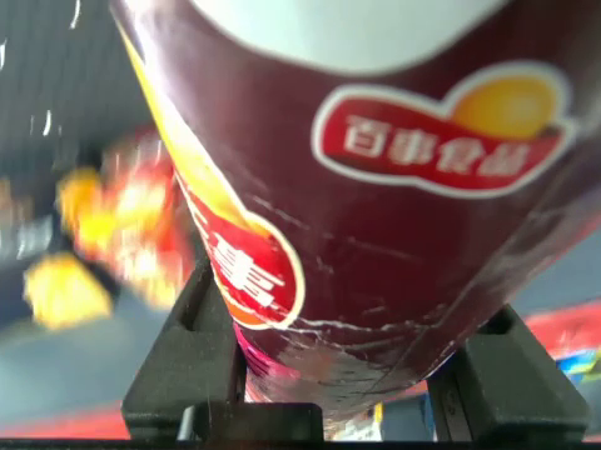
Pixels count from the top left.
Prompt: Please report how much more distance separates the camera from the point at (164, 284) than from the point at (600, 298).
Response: 8.2 cm

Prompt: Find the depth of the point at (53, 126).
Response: 43.4 cm

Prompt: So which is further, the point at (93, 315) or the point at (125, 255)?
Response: The point at (93, 315)

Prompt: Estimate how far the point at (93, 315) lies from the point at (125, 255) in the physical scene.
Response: 12.1 cm

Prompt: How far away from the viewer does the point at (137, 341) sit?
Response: 40.0 cm

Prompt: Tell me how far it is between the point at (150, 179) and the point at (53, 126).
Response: 13.1 cm

